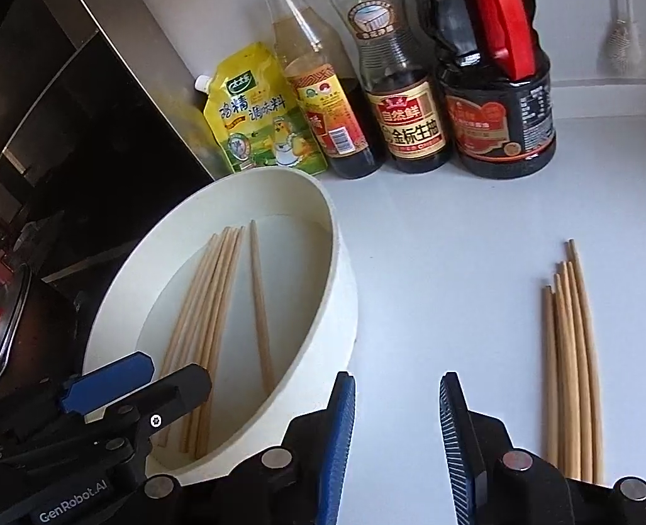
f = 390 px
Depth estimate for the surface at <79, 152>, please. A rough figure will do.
18 inches
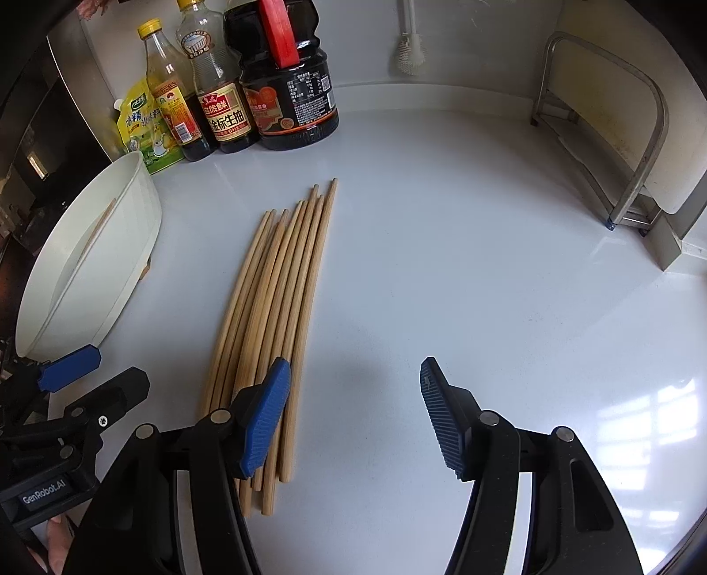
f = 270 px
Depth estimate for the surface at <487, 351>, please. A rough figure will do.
6 inches
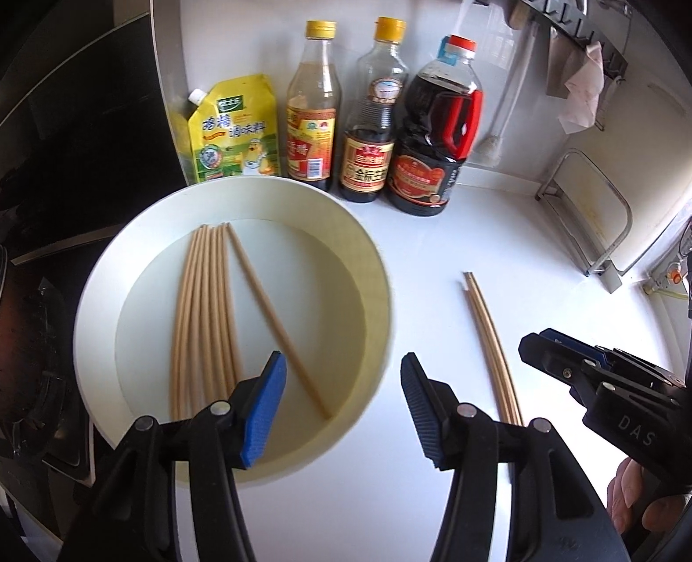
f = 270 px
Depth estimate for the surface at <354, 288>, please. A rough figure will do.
10 inches
